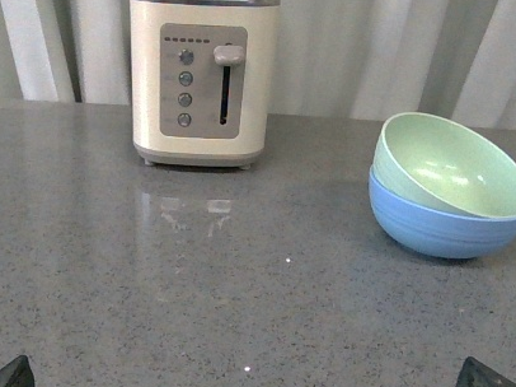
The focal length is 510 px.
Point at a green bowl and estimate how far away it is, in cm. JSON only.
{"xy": [435, 162], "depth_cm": 47.7}
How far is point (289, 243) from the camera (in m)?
0.44
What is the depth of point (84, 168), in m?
0.58
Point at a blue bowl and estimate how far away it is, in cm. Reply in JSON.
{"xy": [431, 232], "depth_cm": 39.1}
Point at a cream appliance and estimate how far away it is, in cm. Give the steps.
Position in the image: (202, 31)
Edges: (132, 67), (271, 74)
Size in pixels = sqrt((271 - 132)^2 + (74 - 67)^2) = 139 px
True size: about 14.2 cm
Distance = focal length * true size / size in pixels = 510 * 14.2 / 139 = 52.1 cm
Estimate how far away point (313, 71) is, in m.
0.76
